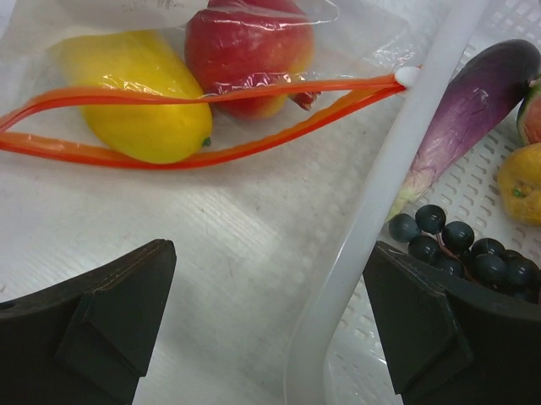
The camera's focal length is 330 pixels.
[INFO] farthest of the red fruit at [245, 51] and point [519, 172]: point [519, 172]
[INFO] the eggplant depth: 207 mm
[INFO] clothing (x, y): not in view
